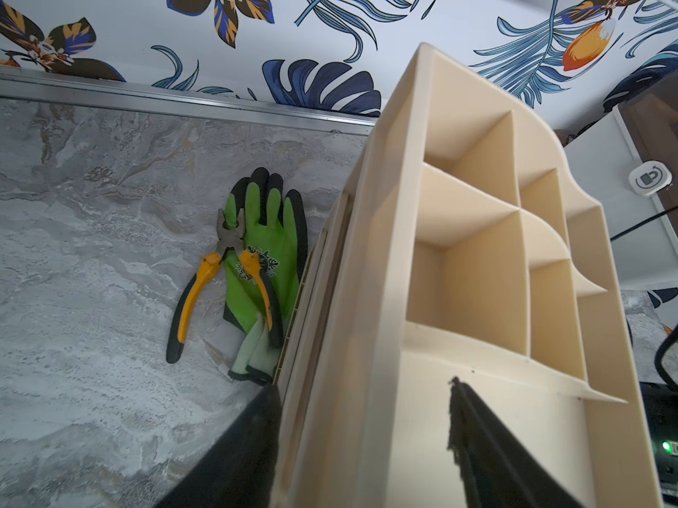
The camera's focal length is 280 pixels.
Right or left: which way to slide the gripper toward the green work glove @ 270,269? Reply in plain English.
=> Relative to the gripper, the green work glove @ 270,269 is on the left.
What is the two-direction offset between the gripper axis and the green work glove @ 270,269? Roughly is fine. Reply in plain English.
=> The in-plane displacement from the gripper axis to the green work glove @ 270,269 amounts to 11 cm left and 9 cm down.
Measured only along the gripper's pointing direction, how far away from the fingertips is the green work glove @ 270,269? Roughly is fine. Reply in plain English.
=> The approach-axis offset between the TCP and the green work glove @ 270,269 is 22 cm.
